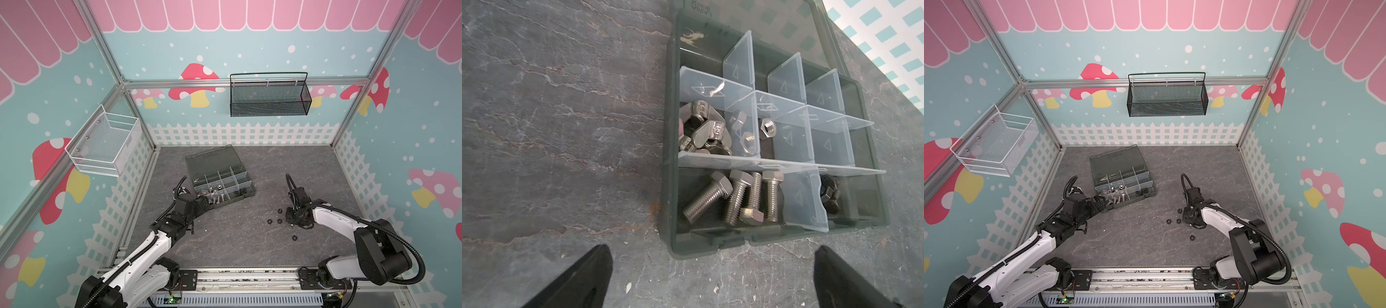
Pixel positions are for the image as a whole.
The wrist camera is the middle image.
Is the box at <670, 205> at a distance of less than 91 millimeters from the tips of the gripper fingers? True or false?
True

